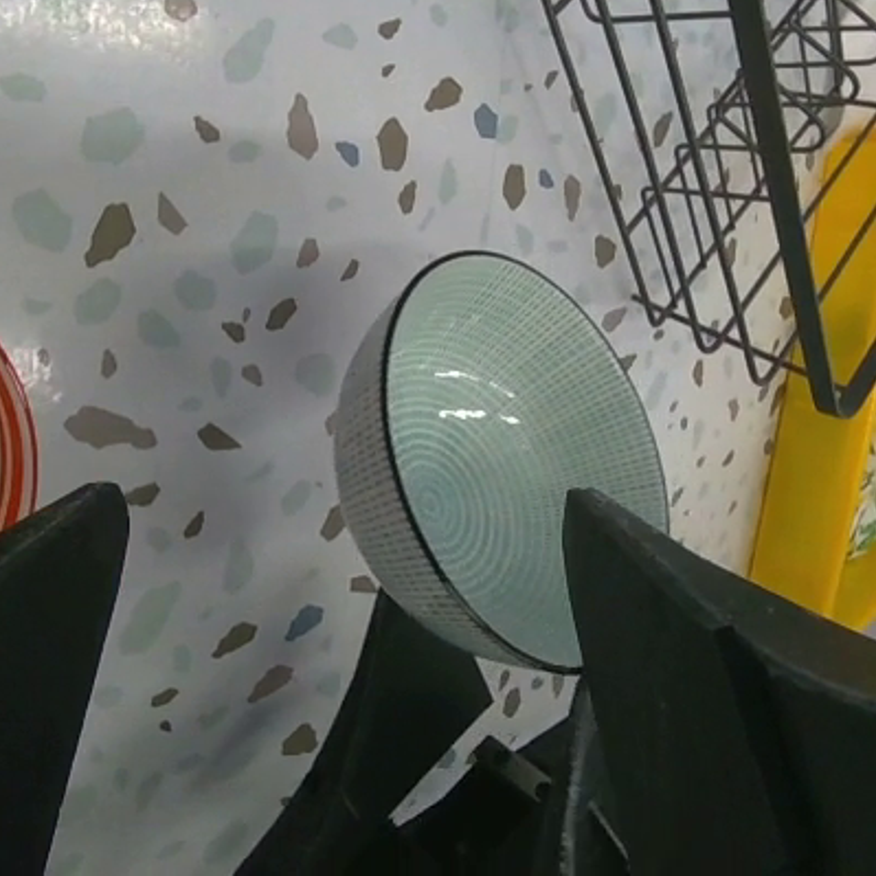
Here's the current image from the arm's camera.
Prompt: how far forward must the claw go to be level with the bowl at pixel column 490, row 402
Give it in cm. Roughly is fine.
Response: For the fingertips to be even with the bowl at pixel column 490, row 402, the arm must advance 8 cm.

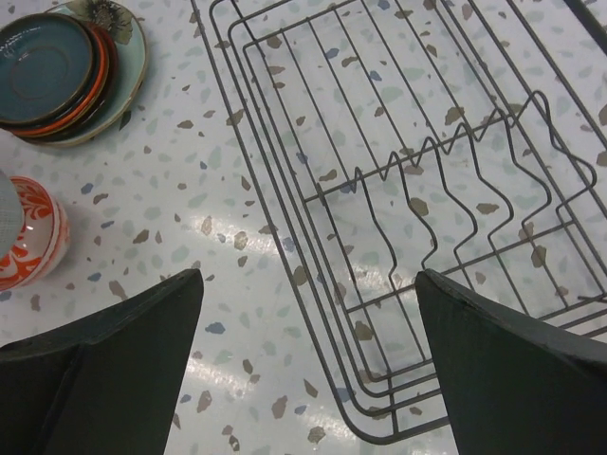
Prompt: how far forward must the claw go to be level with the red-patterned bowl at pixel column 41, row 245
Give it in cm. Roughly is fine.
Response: For the fingertips to be even with the red-patterned bowl at pixel column 41, row 245, the arm must advance 12 cm.

